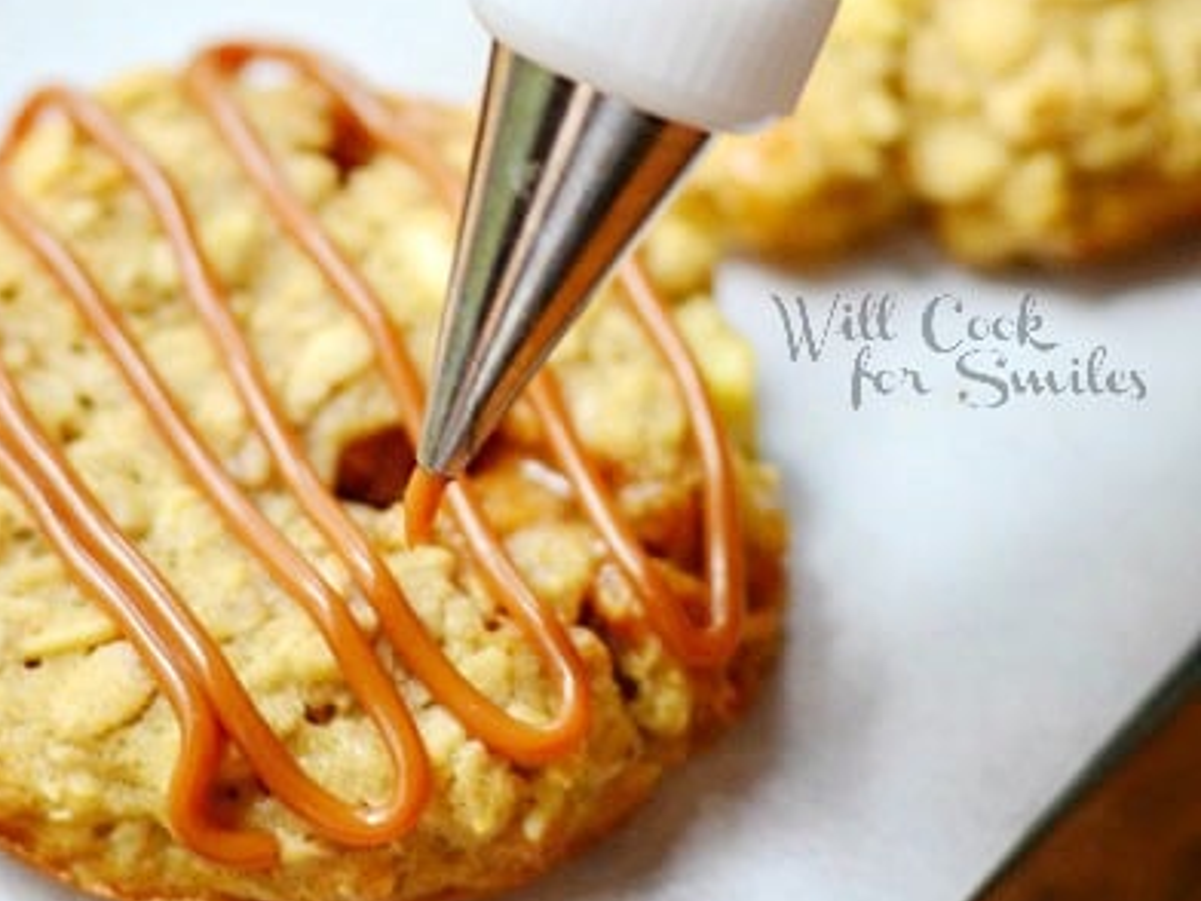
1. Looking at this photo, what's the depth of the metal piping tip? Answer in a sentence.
The camera is 0.262 meters from the metal piping tip.
